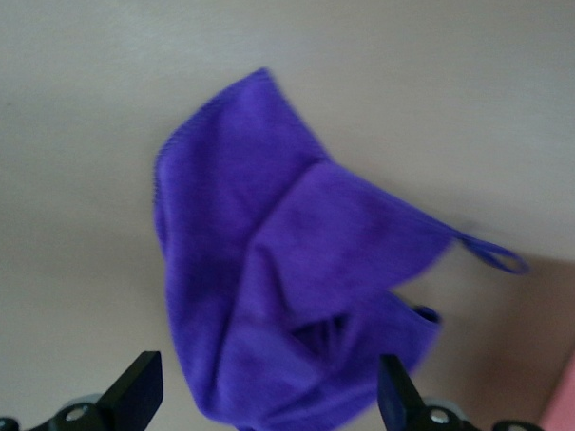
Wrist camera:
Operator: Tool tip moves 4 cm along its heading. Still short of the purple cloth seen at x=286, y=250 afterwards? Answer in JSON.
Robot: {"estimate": true}
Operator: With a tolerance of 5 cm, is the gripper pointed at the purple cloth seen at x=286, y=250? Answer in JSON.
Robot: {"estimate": true}
